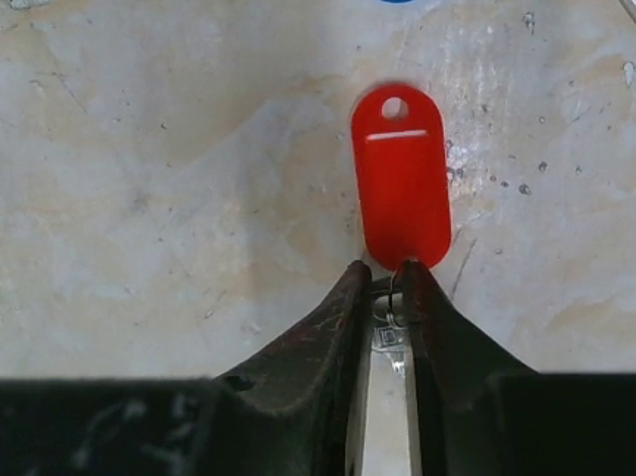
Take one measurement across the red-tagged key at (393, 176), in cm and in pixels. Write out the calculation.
Actual size ≈ 2.2 cm
Edges: (357, 180), (445, 171)
Size in the image = √((445 - 357)² + (180 - 171)²) = 88 px
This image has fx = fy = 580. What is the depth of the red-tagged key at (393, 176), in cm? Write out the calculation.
Depth = focal length × actual size / size in the image = 580 × 2.2 / 88 = 14.5 cm
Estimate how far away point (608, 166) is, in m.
0.153
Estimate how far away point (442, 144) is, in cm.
14.1
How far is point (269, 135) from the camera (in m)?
0.137
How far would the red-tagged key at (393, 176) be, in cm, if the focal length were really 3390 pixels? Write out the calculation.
Depth = focal length × actual size / size in the image = 3390 × 2.2 / 88 = 84.8 cm
